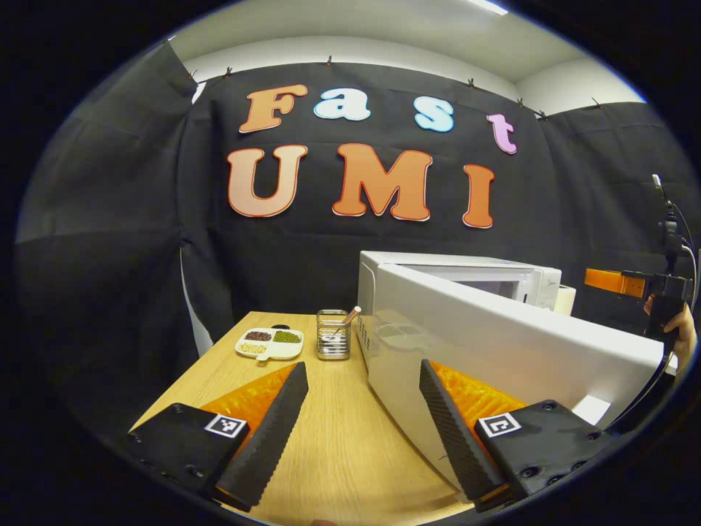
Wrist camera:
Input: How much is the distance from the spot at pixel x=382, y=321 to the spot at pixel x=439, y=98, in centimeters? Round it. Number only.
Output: 118
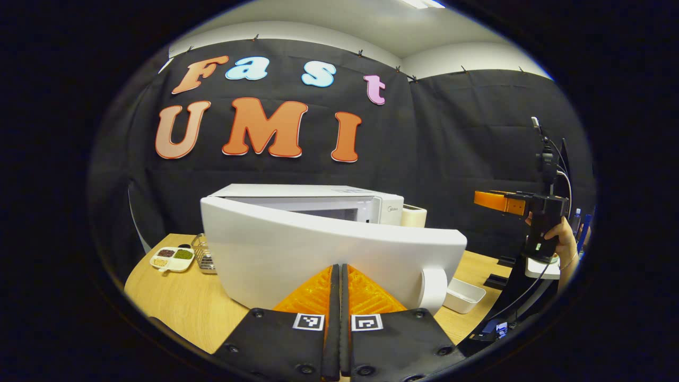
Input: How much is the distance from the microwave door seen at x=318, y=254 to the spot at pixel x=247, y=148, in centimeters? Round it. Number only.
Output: 71
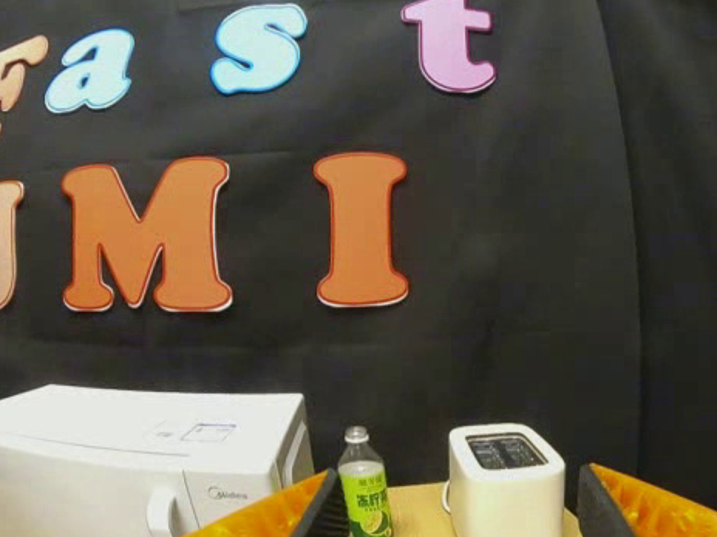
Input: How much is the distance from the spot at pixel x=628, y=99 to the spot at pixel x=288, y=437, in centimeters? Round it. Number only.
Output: 102
